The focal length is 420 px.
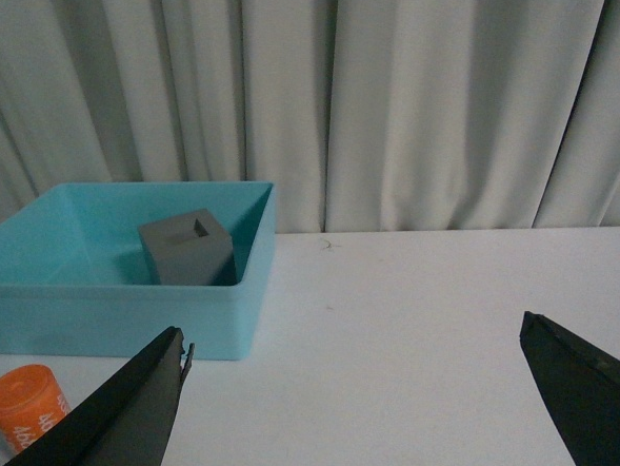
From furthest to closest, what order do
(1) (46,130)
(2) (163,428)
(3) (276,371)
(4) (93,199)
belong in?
(4) (93,199) > (1) (46,130) > (3) (276,371) > (2) (163,428)

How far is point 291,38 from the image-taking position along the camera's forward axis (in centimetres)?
50.3

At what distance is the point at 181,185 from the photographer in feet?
1.90

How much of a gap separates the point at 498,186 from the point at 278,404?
44.1 centimetres

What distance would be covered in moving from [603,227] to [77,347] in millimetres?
763

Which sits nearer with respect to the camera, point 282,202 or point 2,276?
point 2,276

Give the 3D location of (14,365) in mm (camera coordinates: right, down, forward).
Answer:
(-317, 141, 437)

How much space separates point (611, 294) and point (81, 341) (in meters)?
0.63

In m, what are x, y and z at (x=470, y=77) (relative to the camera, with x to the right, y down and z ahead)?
(0.203, -0.197, 0.534)

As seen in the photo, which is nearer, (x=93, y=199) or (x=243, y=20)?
(x=243, y=20)

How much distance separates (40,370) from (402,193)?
0.50 m

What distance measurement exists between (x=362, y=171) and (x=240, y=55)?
0.22 metres

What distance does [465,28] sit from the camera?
19.69 inches

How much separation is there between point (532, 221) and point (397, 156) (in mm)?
249

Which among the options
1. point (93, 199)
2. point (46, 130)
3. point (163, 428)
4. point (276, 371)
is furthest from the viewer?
point (93, 199)

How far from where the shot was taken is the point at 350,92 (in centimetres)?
52.7

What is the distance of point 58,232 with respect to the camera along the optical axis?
58.4 centimetres

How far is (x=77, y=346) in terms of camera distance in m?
0.44

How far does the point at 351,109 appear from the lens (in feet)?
1.77

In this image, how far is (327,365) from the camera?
1.431 ft

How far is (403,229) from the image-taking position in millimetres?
672

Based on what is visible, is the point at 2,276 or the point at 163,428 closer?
the point at 163,428

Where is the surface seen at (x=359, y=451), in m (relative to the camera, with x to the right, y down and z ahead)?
(0.042, 0.186, 0.355)
